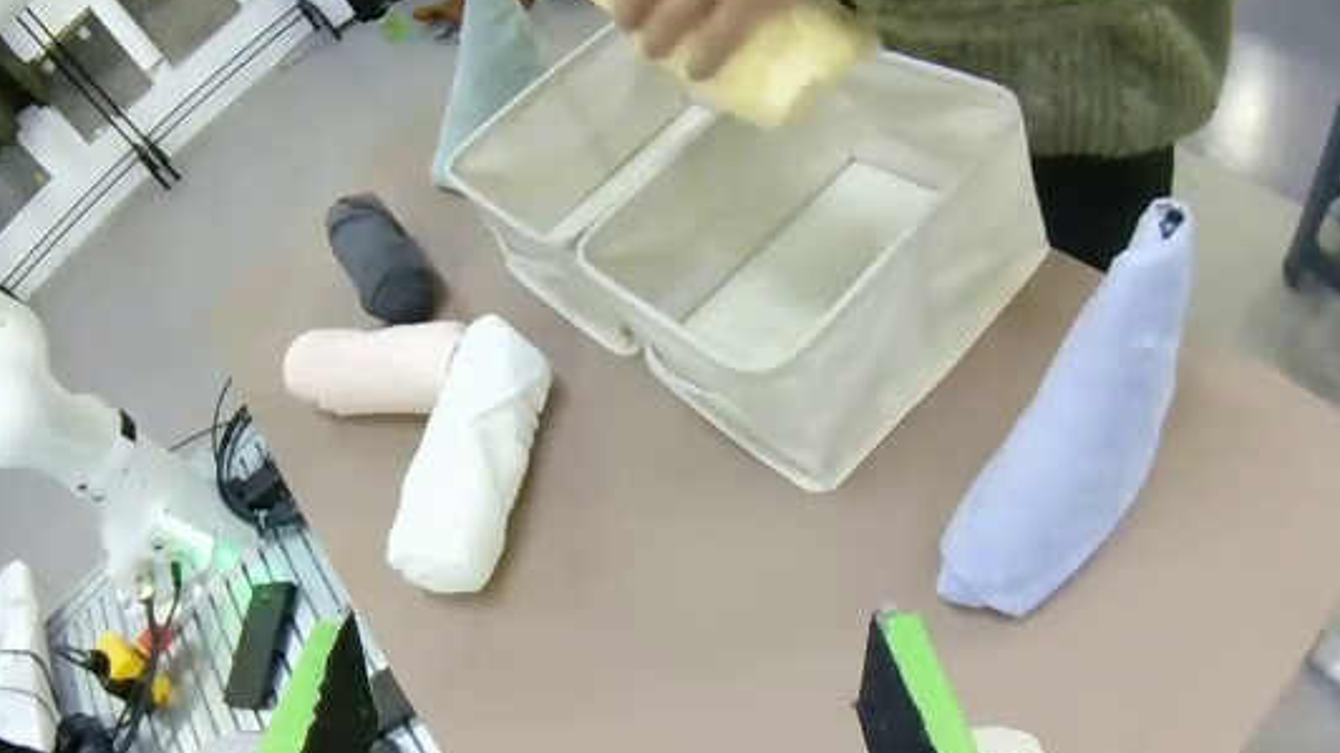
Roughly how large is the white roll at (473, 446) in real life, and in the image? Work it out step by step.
True span ≈ 22.3 cm
Endpoints: (432, 590), (508, 324)
Span in the image = √((508 - 432)² + (590 - 324)²) = 277 px
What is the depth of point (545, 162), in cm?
87.5
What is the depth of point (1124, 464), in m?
0.468
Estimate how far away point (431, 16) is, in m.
3.559
